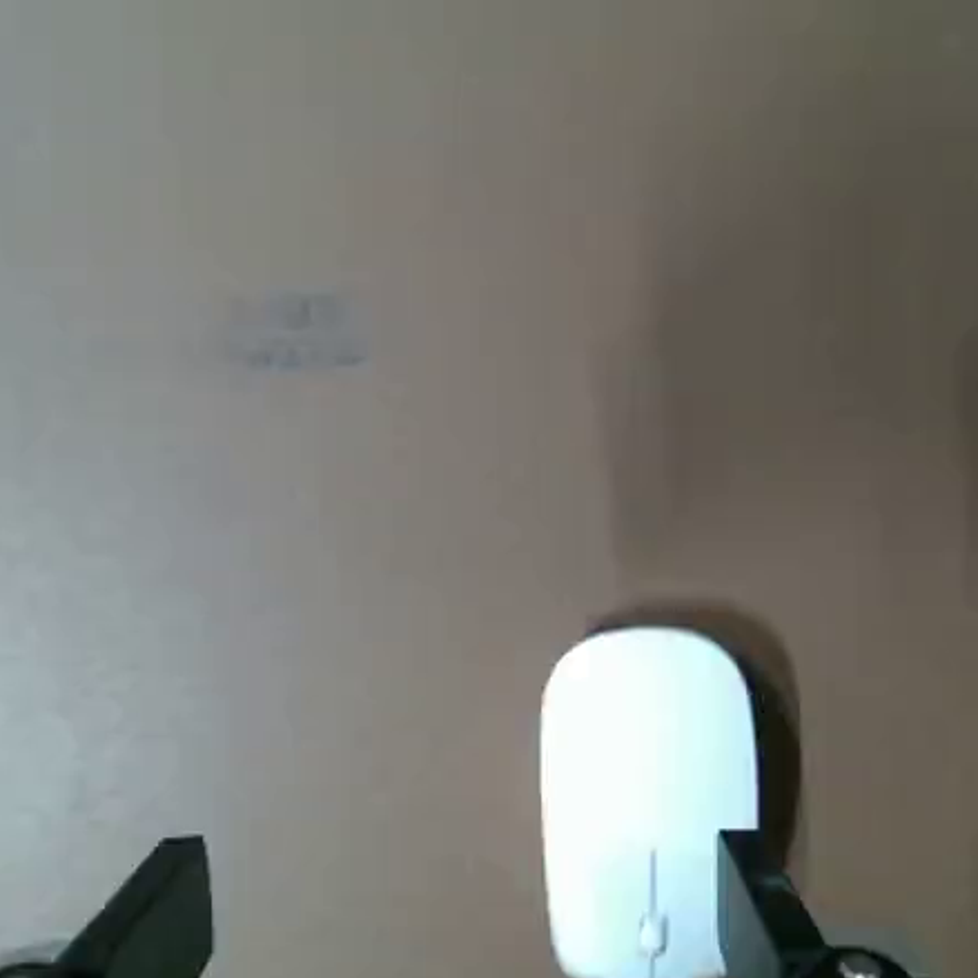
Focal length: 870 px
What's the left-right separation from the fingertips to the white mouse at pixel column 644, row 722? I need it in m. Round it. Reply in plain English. The left/right displacement of the white mouse at pixel column 644, row 722 relative to the tool tip is 0.04 m right.
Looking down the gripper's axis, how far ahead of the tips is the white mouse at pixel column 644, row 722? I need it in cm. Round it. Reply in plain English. Along where the gripper points, the separation between its tips and the white mouse at pixel column 644, row 722 is 8 cm.
